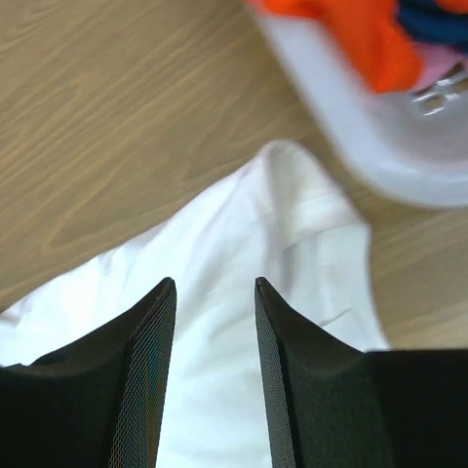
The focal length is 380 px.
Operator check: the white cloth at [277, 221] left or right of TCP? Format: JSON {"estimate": "right"}
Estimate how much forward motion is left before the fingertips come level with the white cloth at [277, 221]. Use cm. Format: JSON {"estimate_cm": 7}
